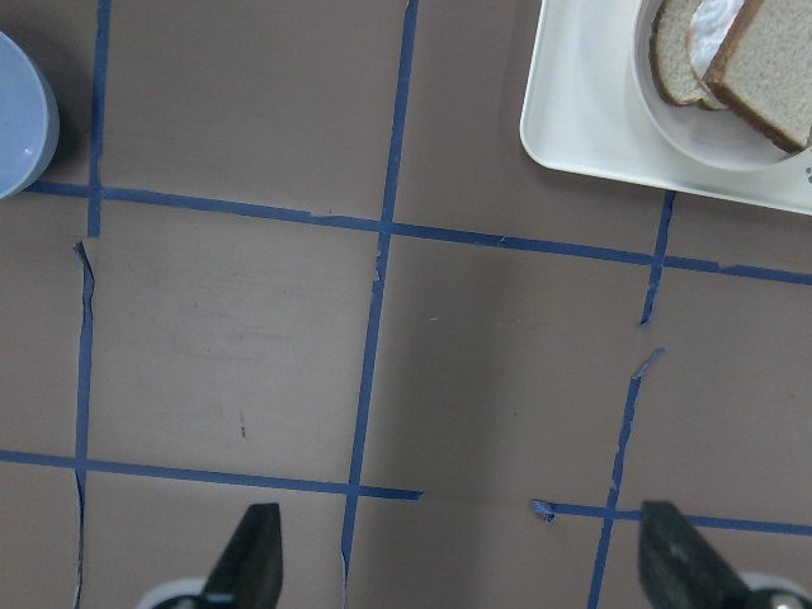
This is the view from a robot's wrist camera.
<question>what correction lines the end effector up with the bread at (759, 72)? horizontal and vertical
(in inches)</question>
<answer>right: 9.9in and up: 7.9in</answer>
<question>Would the gripper still be short of the bread at (759, 72) after advancing 19in in the direction it points? Return a boolean.</question>
<answer>false</answer>
